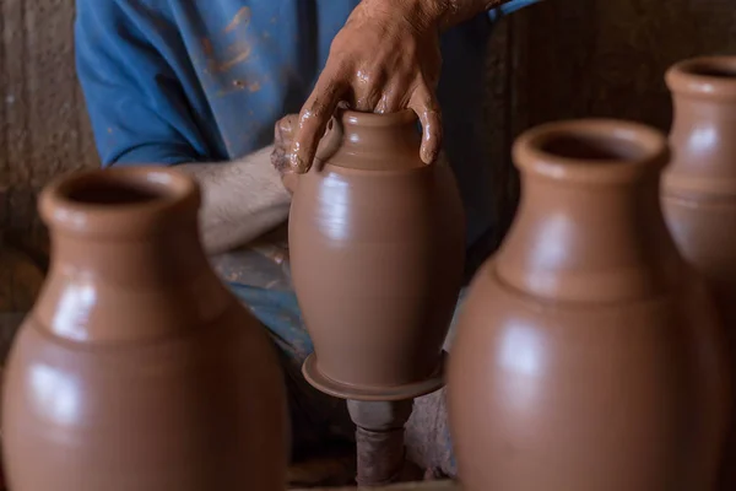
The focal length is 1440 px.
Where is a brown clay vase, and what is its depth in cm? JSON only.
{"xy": [375, 258], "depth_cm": 136.2}
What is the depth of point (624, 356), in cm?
111.3
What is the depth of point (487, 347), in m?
1.150
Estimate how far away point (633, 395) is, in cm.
111.5
